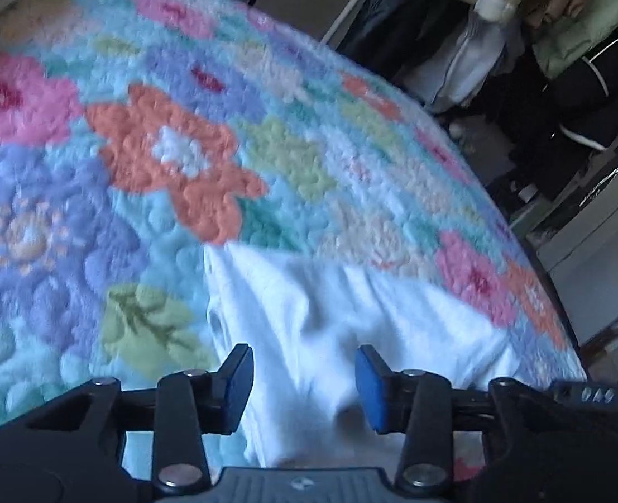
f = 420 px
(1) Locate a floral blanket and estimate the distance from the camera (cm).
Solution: x=72, y=191, 24.5 cm
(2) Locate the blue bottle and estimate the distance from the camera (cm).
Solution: Can't see any blue bottle.
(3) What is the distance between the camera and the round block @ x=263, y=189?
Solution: No round block in this image.
